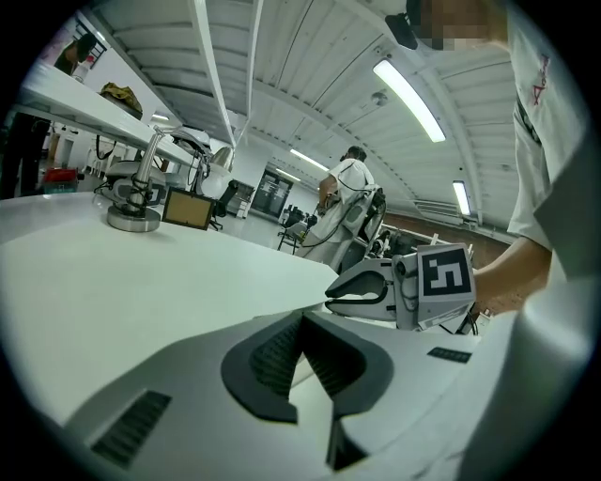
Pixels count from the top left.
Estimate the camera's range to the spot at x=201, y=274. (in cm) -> 22.8 cm
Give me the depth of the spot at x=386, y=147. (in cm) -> 224.1 cm
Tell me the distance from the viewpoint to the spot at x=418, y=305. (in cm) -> 12.8 cm
